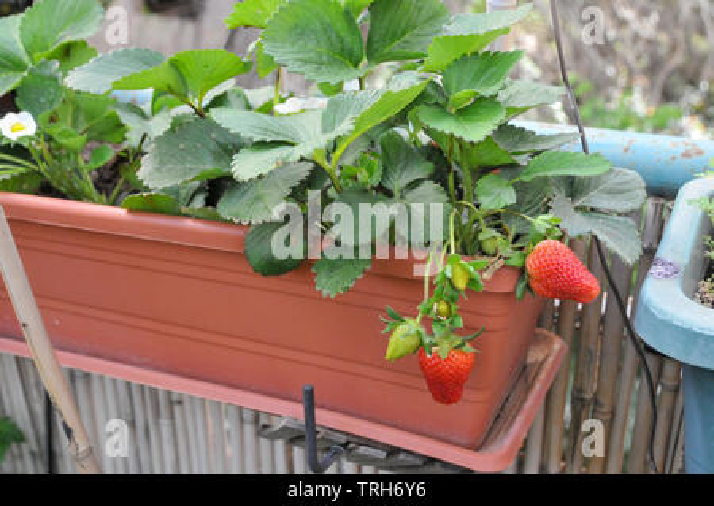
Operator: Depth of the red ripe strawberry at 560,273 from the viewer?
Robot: 24 inches
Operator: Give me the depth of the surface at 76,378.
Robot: 38 inches
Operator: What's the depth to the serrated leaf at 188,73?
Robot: 26 inches
